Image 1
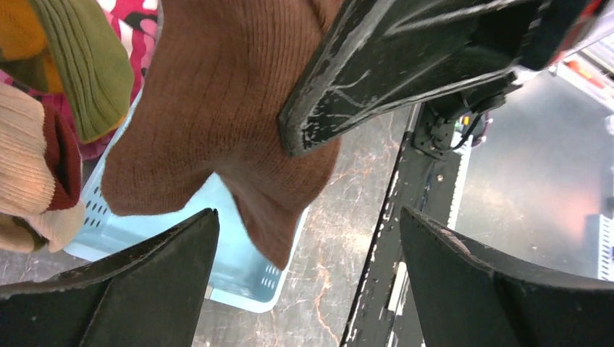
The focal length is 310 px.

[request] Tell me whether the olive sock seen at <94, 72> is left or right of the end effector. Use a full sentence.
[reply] The olive sock seen at <94, 72> lies to the gripper's left.
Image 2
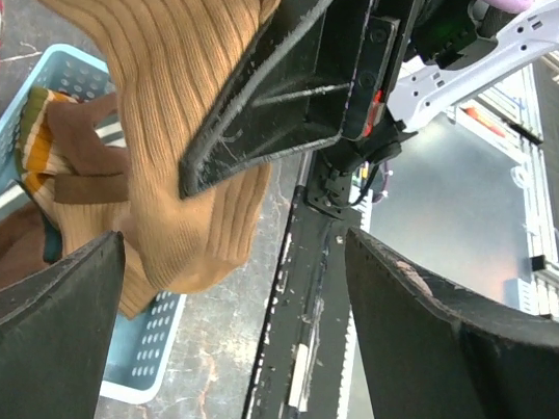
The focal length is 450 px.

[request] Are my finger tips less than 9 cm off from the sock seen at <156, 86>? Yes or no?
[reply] Yes
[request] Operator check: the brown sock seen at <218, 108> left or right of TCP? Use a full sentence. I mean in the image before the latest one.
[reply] To bring the tool in line with the brown sock seen at <218, 108>, nudge it left.
